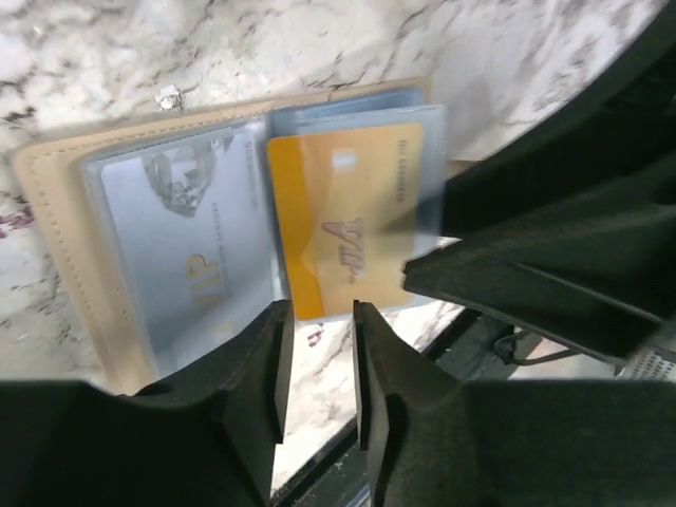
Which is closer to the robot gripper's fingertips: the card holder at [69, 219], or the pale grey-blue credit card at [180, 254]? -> pale grey-blue credit card
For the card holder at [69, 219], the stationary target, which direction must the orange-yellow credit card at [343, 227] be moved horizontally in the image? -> left
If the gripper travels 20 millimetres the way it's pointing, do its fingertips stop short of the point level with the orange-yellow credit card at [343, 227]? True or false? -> true
